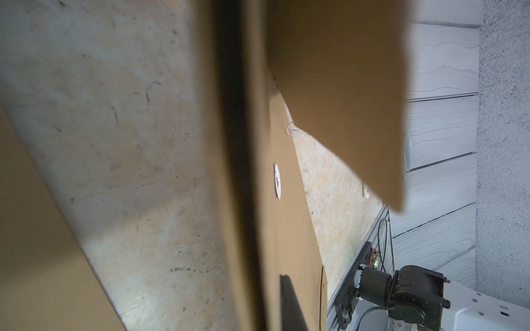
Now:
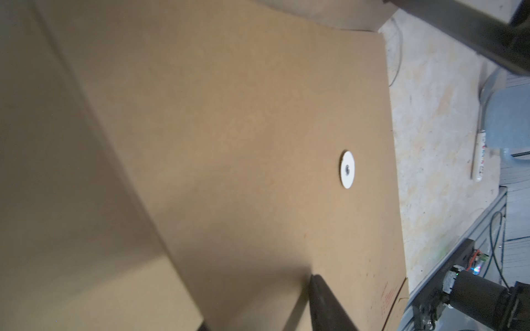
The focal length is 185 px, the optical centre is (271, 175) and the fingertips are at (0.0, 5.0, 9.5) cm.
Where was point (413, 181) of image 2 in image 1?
[323, 204]
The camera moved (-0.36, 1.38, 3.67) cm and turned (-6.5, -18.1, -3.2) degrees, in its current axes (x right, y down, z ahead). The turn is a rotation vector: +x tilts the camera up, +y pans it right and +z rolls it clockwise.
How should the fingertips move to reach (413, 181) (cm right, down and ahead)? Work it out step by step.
Same point in image 1: (323, 204)
Lens distortion: small
Corrected for the turn = (323, 204) rotated by (6.5, 18.1, 3.2) degrees = (392, 190)
Shift in x = 392 - 413 = -21 px
Pixels from centre = 392 - 271 = 121 px
Depth = (focal length × move right - pixels from centre × move ahead) / shift = (185 × (-0.36) - 121 × 3.67) / (-21) = (-66.6 - 444.07) / (-21) = -510.67 / (-21) = 24.3 cm
Right of the camera = (x - centre x) × depth / focal length = (413 - 271) × 24.3 / 185 = 18.7 cm
Down from the camera = (y - centre y) × depth / focal length = (181 - 175) × 24.3 / 185 = 0.8 cm
Offset = (right, down, depth) - fingertips = (18.7, 0.8, 24.3) - (0.0, 5.0, 9.5) = (18.7, -4.2, 14.8) cm
Would the fingertips close on that exact spot? no
